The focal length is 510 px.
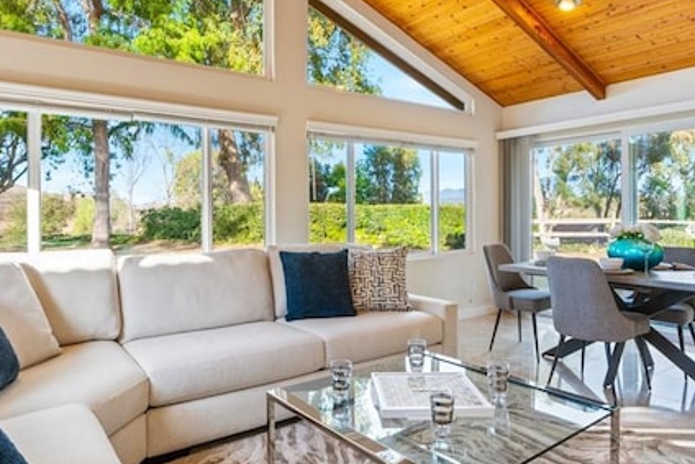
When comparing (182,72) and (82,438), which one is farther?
(182,72)

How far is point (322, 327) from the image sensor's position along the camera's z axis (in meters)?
3.02

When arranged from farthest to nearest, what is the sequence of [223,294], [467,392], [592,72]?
[592,72], [223,294], [467,392]

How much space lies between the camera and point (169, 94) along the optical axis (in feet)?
12.0

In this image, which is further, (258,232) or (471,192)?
(471,192)

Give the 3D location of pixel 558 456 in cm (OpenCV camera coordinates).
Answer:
(98, 104, 247)

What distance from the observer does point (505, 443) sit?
177 cm

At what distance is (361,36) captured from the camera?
4.89 metres

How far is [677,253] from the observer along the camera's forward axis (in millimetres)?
4015

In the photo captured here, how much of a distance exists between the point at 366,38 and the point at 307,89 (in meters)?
1.01

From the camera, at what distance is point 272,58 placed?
4.17m

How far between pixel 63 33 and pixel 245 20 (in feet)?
4.54

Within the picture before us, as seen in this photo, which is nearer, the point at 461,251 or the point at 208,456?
the point at 208,456

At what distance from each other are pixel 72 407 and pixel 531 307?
10.6 feet

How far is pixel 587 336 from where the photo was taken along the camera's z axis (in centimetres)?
320

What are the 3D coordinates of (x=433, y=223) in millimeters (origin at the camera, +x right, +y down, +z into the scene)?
(910, -97, 5422)

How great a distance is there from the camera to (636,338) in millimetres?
3306

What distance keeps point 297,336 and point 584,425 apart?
146 centimetres

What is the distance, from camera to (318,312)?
10.5 feet

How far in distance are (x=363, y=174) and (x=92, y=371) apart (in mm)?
3117

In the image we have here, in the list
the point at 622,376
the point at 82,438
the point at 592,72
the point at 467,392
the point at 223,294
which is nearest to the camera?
the point at 82,438

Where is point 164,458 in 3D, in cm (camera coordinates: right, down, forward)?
(-86, 105, 246)

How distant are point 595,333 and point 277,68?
3.06 m
